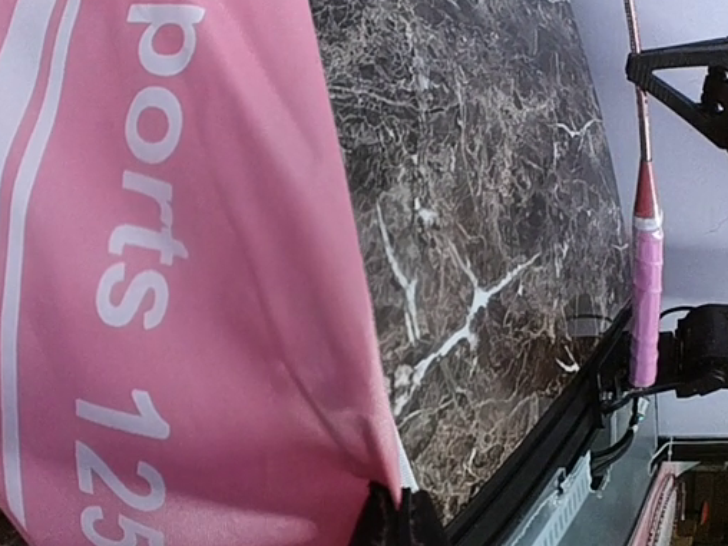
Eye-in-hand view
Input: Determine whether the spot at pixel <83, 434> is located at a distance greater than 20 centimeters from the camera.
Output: no
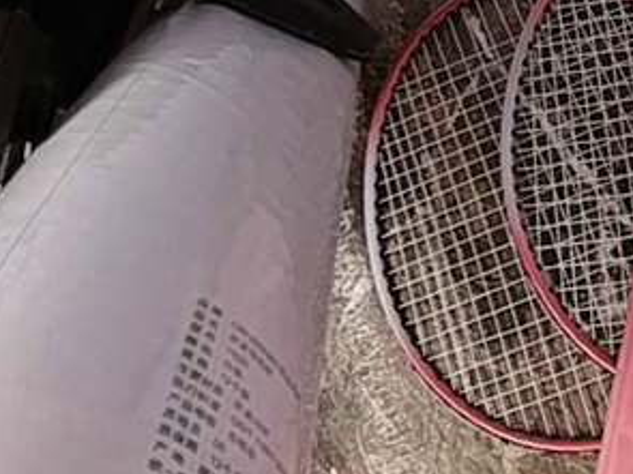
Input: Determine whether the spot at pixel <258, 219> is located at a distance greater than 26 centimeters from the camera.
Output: no
